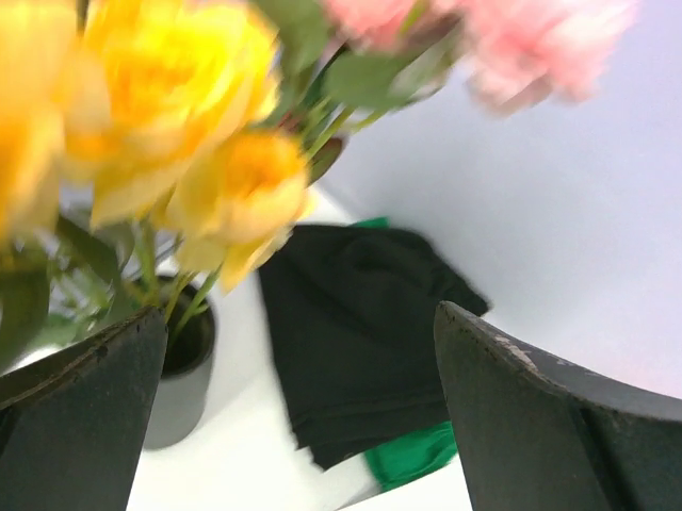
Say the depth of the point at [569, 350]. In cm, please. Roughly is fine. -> About 58 centimetres.
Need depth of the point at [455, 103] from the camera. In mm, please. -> 494 millimetres from the camera.
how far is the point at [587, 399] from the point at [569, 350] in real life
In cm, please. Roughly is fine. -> Estimated: 57 centimetres.
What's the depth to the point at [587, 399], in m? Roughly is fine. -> The camera is 0.08 metres from the point at [587, 399].
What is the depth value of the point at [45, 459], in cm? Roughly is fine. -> It's roughly 7 centimetres from the lens.
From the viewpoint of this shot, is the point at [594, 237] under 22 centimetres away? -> no
